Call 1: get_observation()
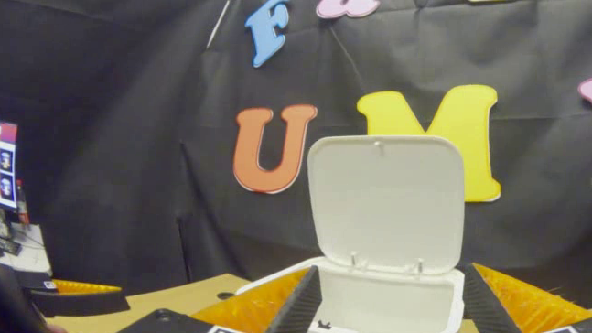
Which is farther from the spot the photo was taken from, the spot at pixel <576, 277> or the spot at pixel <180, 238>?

It would be the spot at pixel <180, 238>.

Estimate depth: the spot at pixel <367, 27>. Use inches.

About 29.4 in.

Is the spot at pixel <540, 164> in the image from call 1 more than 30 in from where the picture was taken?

no

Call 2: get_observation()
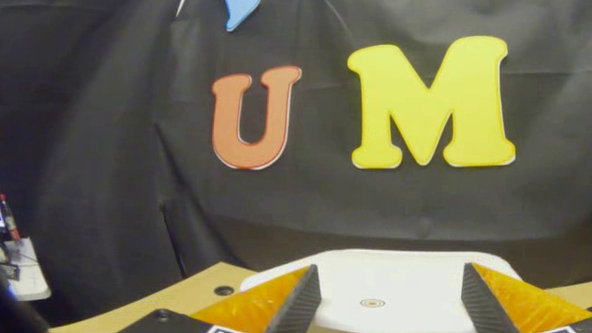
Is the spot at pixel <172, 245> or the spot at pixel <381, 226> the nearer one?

I'd say the spot at pixel <381, 226>.

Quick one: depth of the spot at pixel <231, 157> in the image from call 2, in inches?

Looks like 32.9 in.

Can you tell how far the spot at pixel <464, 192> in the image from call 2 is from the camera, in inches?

About 20.2 in from the camera.

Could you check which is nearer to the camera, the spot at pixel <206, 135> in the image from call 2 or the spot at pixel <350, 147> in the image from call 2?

The spot at pixel <350, 147> in the image from call 2 is nearer the lens.

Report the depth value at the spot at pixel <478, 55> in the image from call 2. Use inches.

17.9 in, roughly.

